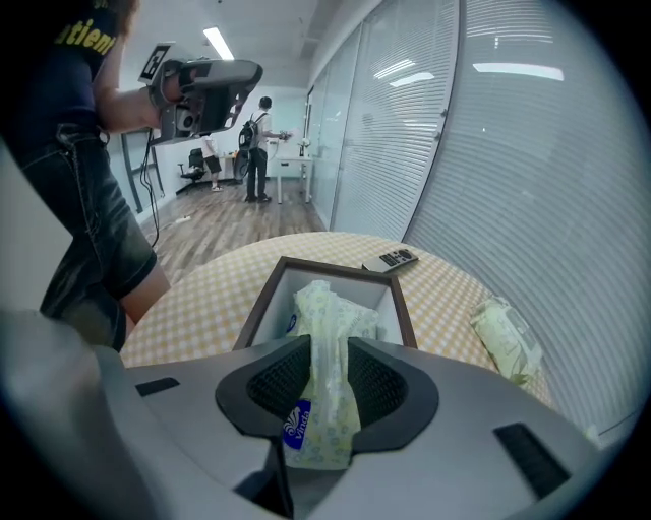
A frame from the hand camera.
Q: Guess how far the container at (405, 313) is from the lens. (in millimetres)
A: It's about 122 millimetres away.
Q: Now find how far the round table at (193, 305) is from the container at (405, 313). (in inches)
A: About 11.3 inches apart.
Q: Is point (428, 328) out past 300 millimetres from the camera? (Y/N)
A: N
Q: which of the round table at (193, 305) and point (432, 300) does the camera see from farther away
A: Point (432, 300) is further.
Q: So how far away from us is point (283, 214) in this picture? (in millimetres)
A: Around 2288 millimetres.
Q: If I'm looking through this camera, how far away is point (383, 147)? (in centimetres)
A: Its depth is about 76.6 centimetres.
